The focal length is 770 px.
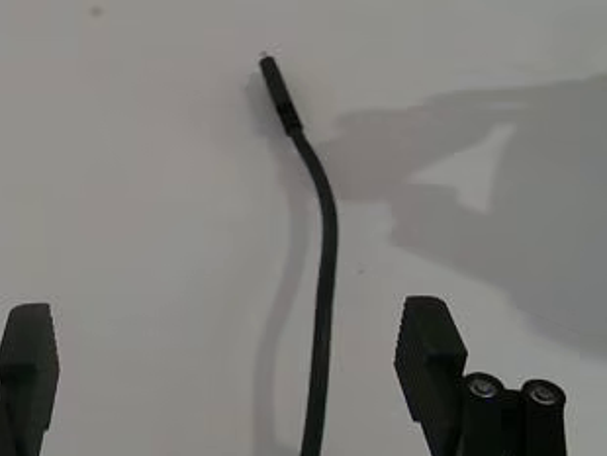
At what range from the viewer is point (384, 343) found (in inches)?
9.72

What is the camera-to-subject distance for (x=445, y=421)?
0.491 ft

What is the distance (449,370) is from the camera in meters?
0.155

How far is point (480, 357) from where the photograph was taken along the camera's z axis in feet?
0.777
